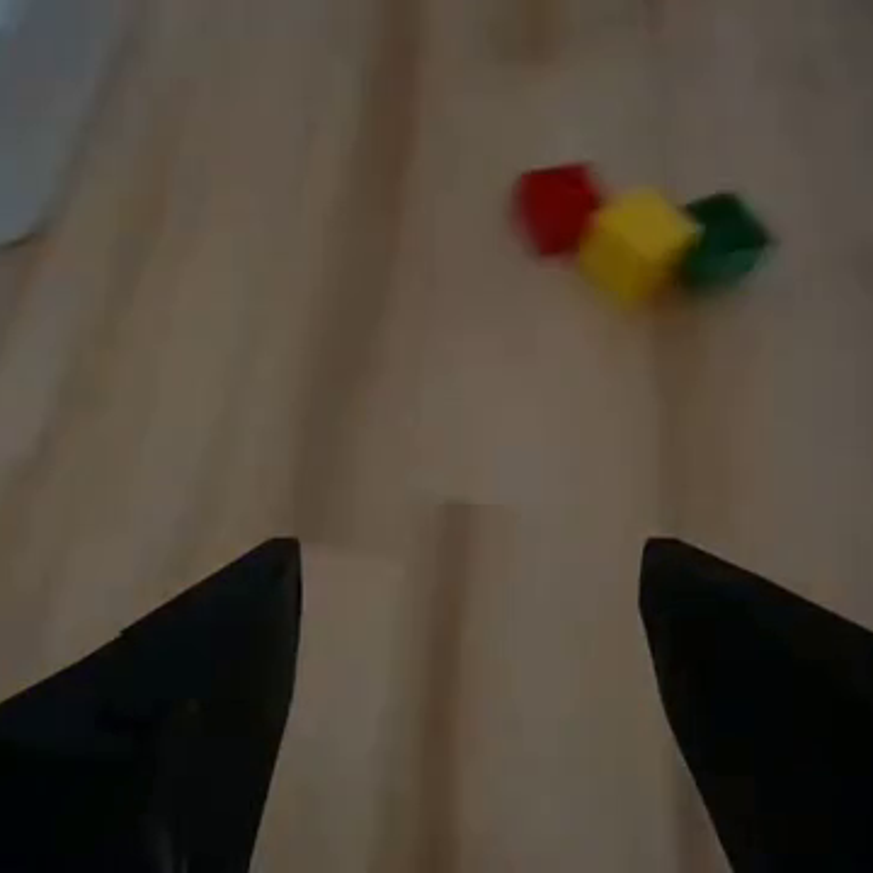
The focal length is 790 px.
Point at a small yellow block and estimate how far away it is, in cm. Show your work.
Location: (638, 238)
Opposite edges: (601, 287), (664, 201)
Apparent span = √((664 − 601)² + (287 − 201)²) = 107 px
Actual span ≈ 4.2 cm
Depth = focal length × actual span / apparent span = 790 × 4.2 / 107 = 31.0 cm
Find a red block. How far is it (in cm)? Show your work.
Location: (558, 195)
Opposite edges: (552, 169), (568, 250)
Apparent span = √((568 − 552)² + (250 − 169)²) = 83 px
Actual span ≈ 3.6 cm
Depth = focal length × actual span / apparent span = 790 × 3.6 / 83 = 34.3 cm
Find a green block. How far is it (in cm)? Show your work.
Location: (731, 250)
Opposite edges: (726, 195), (726, 284)
Apparent span = 284 − 195 = 89 px
Actual span ≈ 3.9 cm
Depth = focal length × actual span / apparent span = 790 × 3.9 / 89 = 34.6 cm
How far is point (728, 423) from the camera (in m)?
0.31
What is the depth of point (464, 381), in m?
0.31
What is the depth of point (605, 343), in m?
0.32
